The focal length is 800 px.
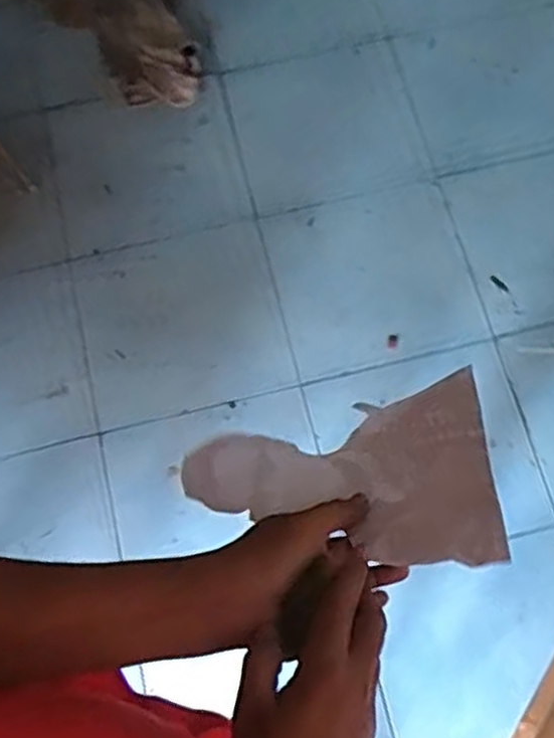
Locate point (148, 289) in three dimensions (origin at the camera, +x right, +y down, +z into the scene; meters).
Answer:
(-0.257, -0.156, 1.729)

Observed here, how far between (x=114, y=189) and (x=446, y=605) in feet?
3.677

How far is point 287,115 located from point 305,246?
32.8cm

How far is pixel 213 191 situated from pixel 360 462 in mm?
1331

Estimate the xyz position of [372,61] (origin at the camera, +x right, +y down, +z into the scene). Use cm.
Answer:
(22.5, -67.9, 189.2)

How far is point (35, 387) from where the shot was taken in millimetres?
1651

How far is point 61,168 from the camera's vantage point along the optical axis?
1825mm

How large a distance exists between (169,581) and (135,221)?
4.683 ft

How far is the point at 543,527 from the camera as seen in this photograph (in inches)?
56.00

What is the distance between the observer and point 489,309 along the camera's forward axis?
160.4cm

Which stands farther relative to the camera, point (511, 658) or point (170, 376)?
point (170, 376)

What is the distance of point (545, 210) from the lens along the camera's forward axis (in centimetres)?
171.7

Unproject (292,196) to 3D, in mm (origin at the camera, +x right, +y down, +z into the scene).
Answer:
(41, -358, 1773)

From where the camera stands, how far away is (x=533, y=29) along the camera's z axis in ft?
6.342

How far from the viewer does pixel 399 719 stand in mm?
1314

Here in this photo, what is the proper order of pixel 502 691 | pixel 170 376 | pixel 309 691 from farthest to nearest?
pixel 170 376
pixel 502 691
pixel 309 691

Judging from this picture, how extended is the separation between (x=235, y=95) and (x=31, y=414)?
2.726 ft

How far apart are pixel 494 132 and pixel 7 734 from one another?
1.751 m

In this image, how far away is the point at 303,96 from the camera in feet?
6.160

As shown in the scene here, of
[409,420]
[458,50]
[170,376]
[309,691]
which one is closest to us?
[309,691]

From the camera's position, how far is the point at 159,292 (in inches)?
68.07

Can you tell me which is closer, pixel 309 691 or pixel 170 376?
pixel 309 691

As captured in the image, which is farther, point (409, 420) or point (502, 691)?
point (502, 691)
